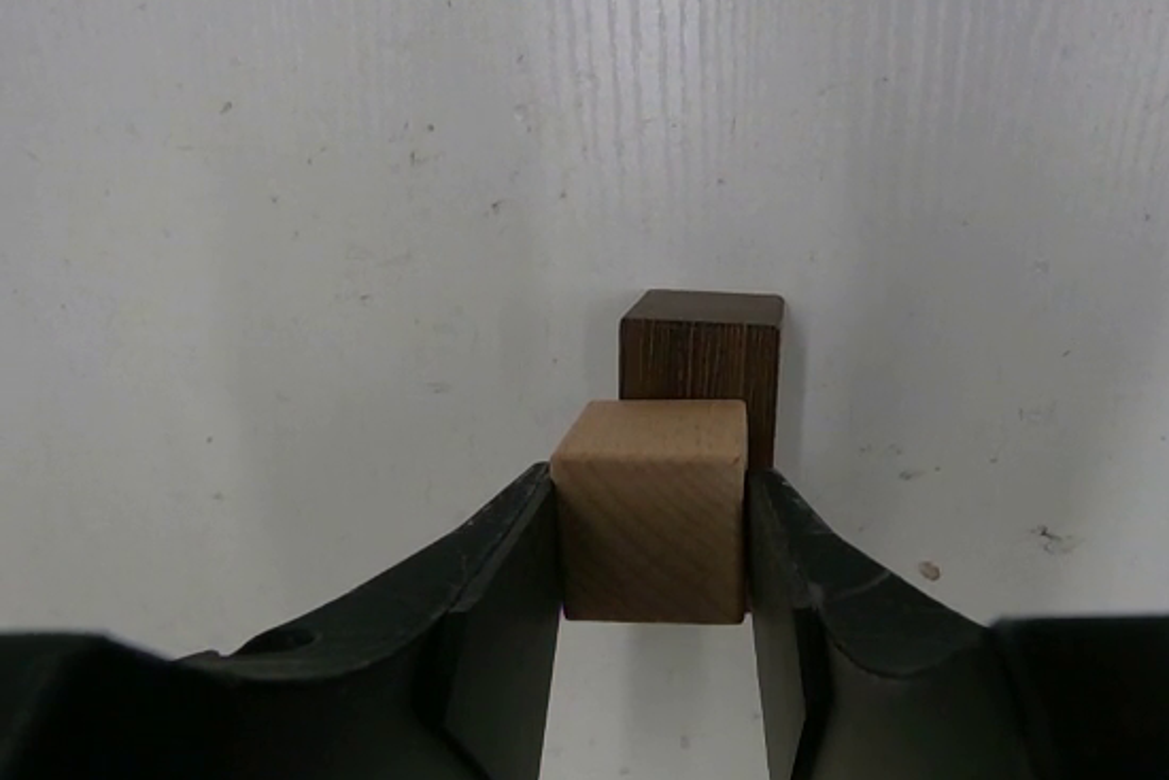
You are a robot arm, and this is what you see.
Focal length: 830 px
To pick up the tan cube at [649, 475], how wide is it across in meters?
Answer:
0.029
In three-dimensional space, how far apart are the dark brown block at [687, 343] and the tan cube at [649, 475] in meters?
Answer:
0.032
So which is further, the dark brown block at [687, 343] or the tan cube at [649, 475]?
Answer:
dark brown block
